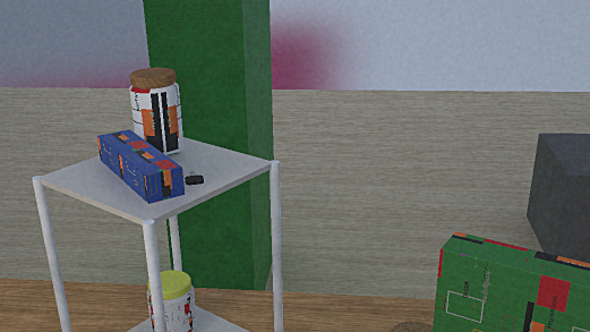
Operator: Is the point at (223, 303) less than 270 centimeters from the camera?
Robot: Yes
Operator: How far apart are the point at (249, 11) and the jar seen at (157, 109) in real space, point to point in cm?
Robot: 124.1 centimeters
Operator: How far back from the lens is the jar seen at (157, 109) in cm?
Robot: 90.9 centimeters
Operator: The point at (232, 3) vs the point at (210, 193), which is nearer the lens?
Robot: The point at (210, 193)
